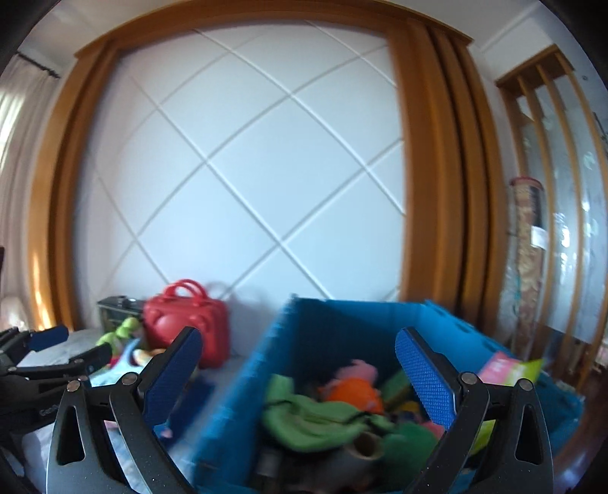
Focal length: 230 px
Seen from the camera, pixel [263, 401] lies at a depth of 236 millimeters.
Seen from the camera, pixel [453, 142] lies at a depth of 625 millimeters.
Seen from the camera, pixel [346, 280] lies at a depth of 803 millimeters.
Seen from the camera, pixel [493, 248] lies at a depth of 671 millimeters.
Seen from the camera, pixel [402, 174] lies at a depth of 778 millimeters.
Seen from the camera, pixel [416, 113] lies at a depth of 651 millimeters.
